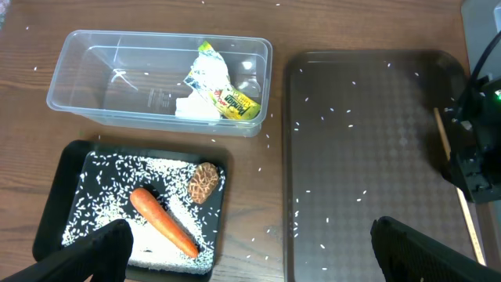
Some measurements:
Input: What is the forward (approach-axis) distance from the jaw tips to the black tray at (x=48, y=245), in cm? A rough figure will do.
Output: Roughly 20 centimetres
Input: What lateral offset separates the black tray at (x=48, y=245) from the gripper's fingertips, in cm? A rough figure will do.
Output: Left by 31 centimetres
